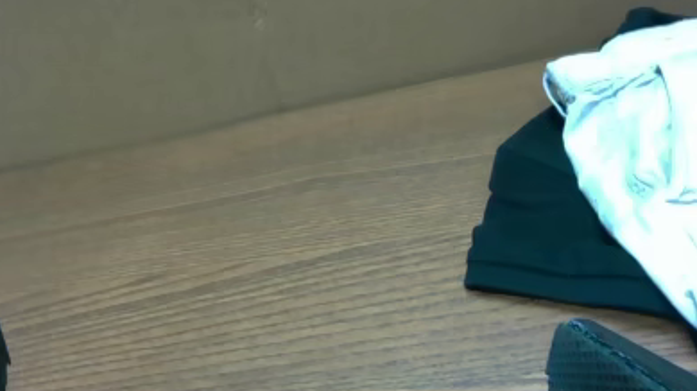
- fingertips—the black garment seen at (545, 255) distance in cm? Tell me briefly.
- I estimate 29.1 centimetres.
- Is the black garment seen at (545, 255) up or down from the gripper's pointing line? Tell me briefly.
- Move the gripper down.
